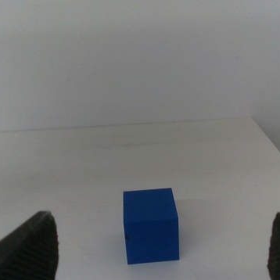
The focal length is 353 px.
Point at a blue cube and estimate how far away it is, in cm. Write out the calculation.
Position in the image: (150, 224)
Endpoints: (148, 189), (154, 262)
Apparent span = sqrt((154 - 148)^2 + (262 - 189)^2) = 73 px
True span: about 6.9 cm
Distance = focal length * true span / apparent span = 353 * 6.9 / 73 = 33.4 cm
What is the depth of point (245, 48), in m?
0.607
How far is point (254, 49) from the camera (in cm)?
60.8
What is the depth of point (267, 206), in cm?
40.5
